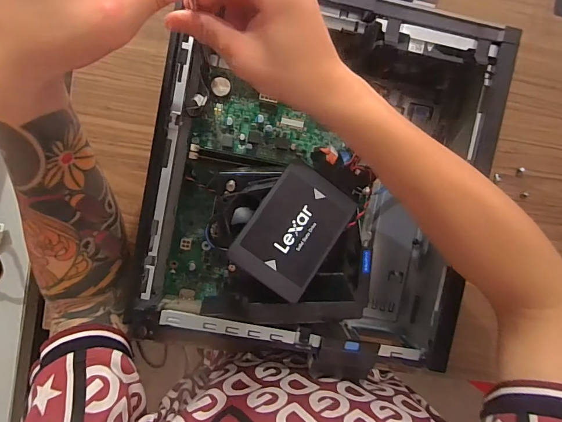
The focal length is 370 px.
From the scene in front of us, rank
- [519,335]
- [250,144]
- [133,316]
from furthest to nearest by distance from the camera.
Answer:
[250,144] > [133,316] > [519,335]

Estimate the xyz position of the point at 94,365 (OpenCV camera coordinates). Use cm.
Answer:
(-14.6, 12.1, 29.0)

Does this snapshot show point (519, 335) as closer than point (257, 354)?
Yes

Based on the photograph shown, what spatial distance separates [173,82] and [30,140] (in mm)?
123

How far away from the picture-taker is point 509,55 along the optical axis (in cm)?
31.9

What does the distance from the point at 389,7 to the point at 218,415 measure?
37.9 centimetres

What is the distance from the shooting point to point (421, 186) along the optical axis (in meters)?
0.271

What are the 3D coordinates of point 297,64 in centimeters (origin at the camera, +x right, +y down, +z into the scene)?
(1.1, -9.5, 24.1)

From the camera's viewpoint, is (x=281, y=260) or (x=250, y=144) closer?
(x=281, y=260)

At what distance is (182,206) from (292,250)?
5.94 inches

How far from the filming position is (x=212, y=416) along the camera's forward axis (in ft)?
0.990

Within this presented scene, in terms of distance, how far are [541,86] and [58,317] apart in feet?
1.816

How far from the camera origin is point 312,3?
0.765 ft

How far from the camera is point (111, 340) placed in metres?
0.308

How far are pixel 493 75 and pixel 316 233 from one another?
0.206 m

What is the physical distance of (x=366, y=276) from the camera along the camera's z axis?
1.047 feet

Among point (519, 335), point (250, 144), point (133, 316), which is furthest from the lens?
point (250, 144)

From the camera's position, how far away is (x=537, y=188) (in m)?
0.433

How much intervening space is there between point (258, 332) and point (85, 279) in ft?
0.499

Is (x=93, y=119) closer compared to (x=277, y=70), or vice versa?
(x=277, y=70)

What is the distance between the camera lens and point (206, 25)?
24.9cm

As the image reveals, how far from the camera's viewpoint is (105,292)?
0.332m

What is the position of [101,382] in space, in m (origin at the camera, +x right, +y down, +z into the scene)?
(-0.138, 0.132, 0.284)
